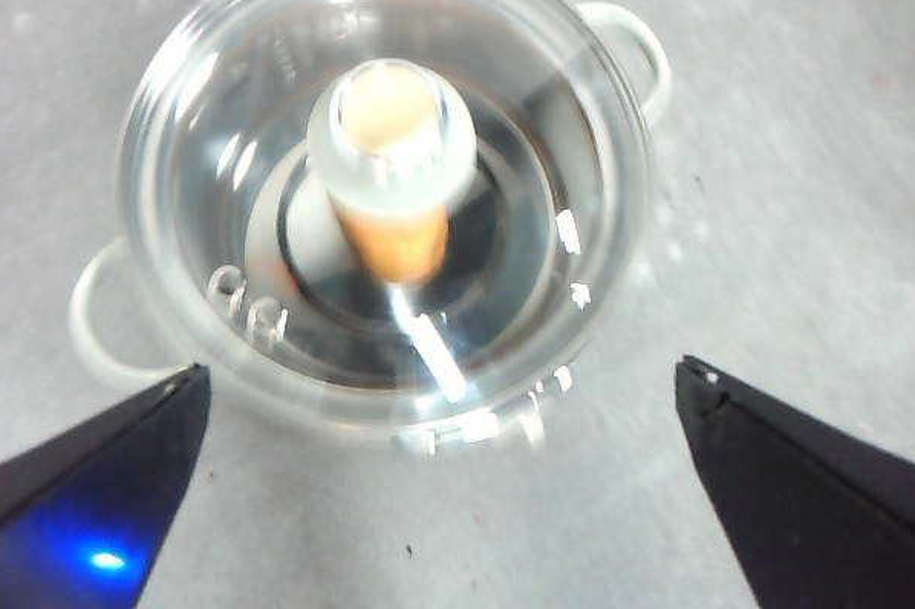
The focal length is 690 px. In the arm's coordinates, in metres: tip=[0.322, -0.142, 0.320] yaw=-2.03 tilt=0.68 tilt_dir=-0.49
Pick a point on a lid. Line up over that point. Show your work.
Lid: at (204, 204)
Going straight down, the gripper lands at: (437, 432)
Gap right in the image: about -0.115 m
Gap up in the image: about 0.111 m
Image right, in the arm's axes = (cos(yaw), sin(yaw)) = (cos(-2.03), sin(-2.03)) = (-0.443, -0.896)
Image up, in the arm's axes = (-sin(yaw), cos(yaw)) = (0.896, -0.443)
Move = gap right * image right + gap up * image up = -0.115 * (-0.443, -0.896) + 0.111 * (0.896, -0.443) = (0.150, 0.054) m
New position = tip + move = (0.322, -0.142) + (0.150, 0.054) = (0.472, -0.088) m
Distance to move = sqrt(0.150^2 + 0.054^2) = 0.159 m
Lined up already (within 0.02 m)? 0.159 >= 0.02, so no
